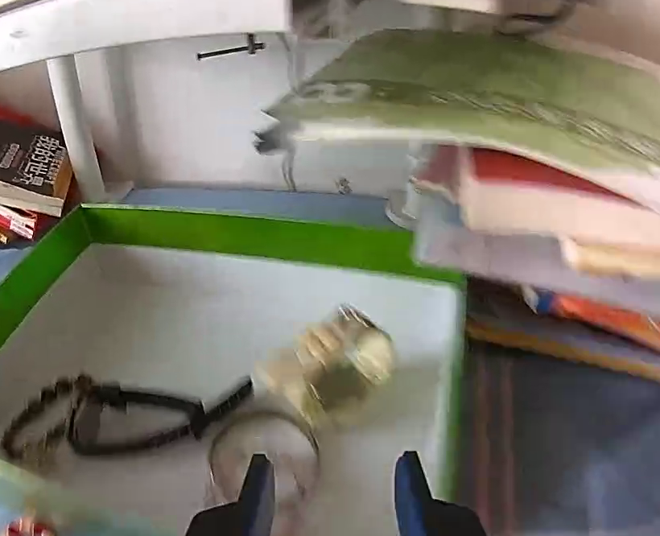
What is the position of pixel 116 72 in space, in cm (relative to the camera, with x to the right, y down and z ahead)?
(-22.9, -22.1, 47.6)

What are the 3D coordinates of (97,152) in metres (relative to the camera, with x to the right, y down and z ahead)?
(-0.273, -0.145, 0.534)

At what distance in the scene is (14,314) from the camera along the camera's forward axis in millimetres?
277

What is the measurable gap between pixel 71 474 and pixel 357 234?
219mm

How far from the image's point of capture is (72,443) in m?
0.24

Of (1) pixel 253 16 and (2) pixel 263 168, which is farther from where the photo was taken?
(2) pixel 263 168

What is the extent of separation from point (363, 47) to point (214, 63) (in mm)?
218

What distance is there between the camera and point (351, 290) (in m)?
0.32

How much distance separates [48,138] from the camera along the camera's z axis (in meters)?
0.49

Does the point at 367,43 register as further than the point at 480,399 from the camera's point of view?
Yes

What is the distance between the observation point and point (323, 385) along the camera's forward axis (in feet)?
0.84

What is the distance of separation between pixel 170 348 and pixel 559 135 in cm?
25.7

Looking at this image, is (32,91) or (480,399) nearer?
(480,399)

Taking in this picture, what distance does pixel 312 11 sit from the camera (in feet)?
0.54

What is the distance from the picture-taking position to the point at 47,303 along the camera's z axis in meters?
0.31

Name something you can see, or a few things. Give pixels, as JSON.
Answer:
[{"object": "black strap bracelet", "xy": [135, 420]}, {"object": "cream-coloured watch", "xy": [336, 364]}]

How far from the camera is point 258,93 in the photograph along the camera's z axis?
18.68 inches

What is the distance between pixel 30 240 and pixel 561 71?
472 mm
